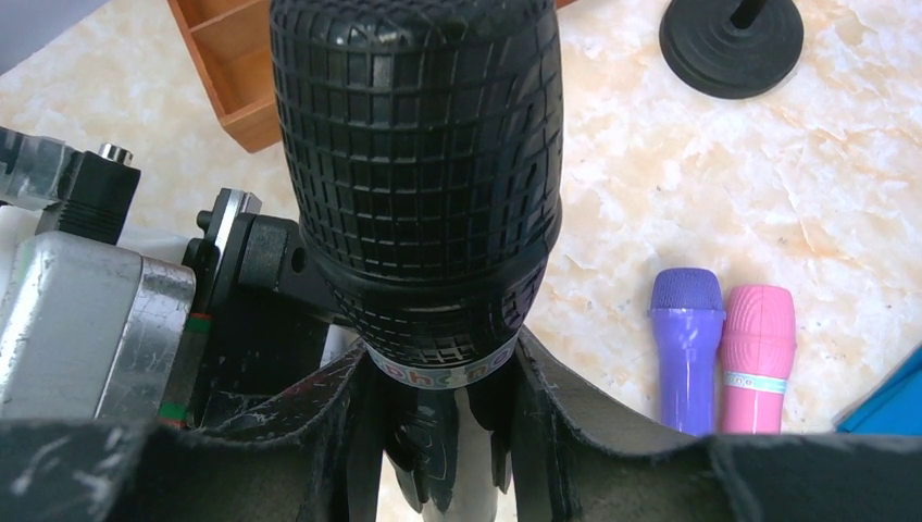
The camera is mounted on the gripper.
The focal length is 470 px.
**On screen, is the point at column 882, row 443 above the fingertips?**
No.

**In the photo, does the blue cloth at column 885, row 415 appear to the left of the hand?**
no

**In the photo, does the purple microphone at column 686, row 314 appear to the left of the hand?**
no

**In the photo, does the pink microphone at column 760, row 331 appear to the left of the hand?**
no

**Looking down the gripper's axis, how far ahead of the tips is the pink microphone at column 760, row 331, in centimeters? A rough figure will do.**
The pink microphone at column 760, row 331 is 8 cm ahead.

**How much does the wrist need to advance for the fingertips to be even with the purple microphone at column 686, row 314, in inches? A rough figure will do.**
3 in forward.

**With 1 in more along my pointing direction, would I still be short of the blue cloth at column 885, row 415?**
yes

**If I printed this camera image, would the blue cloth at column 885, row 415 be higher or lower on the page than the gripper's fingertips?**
In the camera image, the blue cloth at column 885, row 415 appears lower than the gripper's fingertips.

